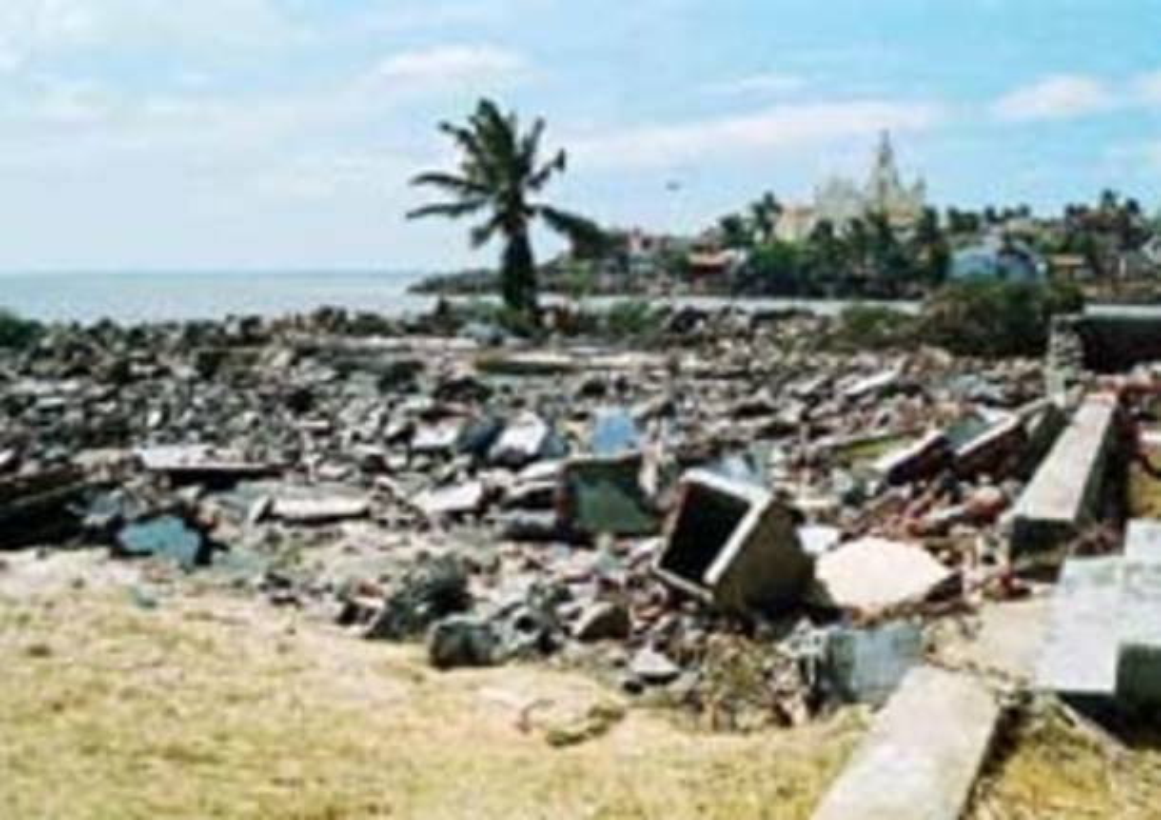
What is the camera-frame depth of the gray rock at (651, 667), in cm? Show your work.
Edges: (627, 667), (680, 667)
Physical span parallel to the image plane ≈ 23.2 cm
Span in the image = 680 - 627 = 53 px
Focal length ≈ 1850 px
Distance from the camera = focal length * physical span / span in the image = 1850 * 23.2 / 53 = 809.8 cm
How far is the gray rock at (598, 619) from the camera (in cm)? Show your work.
Edges: (572, 629), (631, 623)
Physical span parallel to the image plane ≈ 28.8 cm
Span in the image = sqrt((631 - 572)^2 + (629 - 623)^2) = 59 px
Distance from the camera = focal length * physical span / span in the image = 1850 * 28.8 / 59 = 903.1 cm
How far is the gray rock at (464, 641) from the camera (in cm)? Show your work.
Edges: (427, 642), (501, 643)
Physical span parallel to the image plane ≈ 34.1 cm
Span in the image = sqrt((501 - 427)^2 + (643 - 642)^2) = 74 px
Distance from the camera = focal length * physical span / span in the image = 1850 * 34.1 / 74 = 852.5 cm
